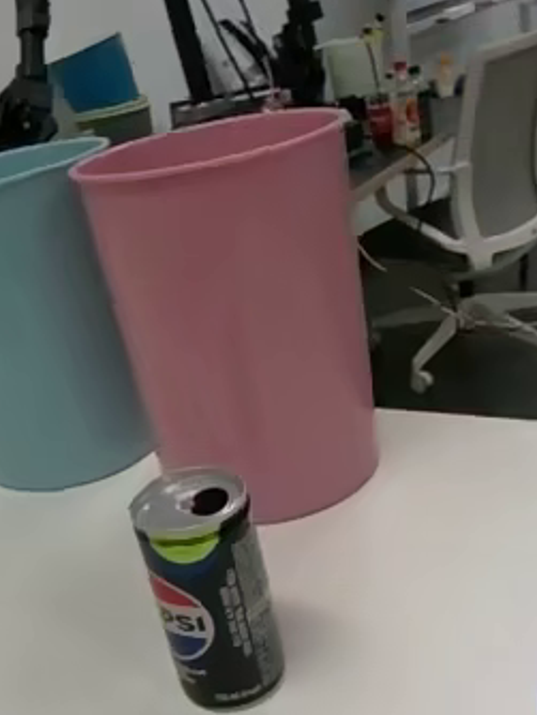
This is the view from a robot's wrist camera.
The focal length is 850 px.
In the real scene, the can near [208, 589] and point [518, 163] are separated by 2.42 metres, point to point.
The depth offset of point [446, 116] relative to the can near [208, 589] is 2.24 metres.
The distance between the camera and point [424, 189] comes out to 2.71 metres.
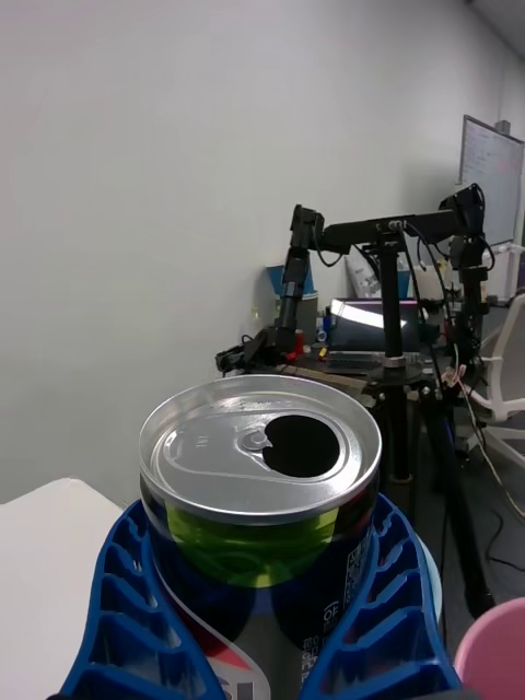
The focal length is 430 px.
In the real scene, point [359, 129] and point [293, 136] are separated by 0.59 metres, point to point.
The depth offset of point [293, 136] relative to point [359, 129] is -0.38 metres.
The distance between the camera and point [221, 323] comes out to 1.75 metres.
